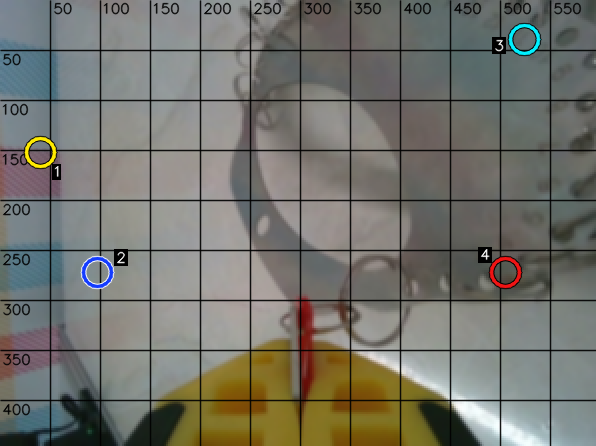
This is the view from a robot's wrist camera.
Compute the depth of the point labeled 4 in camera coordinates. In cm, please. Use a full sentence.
From where the picture was taken, the point labeled 4 is about 11.6 cm away.

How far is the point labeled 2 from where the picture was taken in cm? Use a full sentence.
Measured from the camera, the point labeled 2 is 49.0 cm away.

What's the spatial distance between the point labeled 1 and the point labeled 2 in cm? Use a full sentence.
The real-world distance between the point labeled 1 and the point labeled 2 is approximately 32.8 cm.

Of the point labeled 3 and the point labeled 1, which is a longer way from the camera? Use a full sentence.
Ranking the point labeled 3 and the point labeled 1 by depth, the farther comes out as the point labeled 1.

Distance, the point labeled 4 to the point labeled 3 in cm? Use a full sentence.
As the crow flies, the point labeled 4 to the point labeled 3 is 7.2 cm.

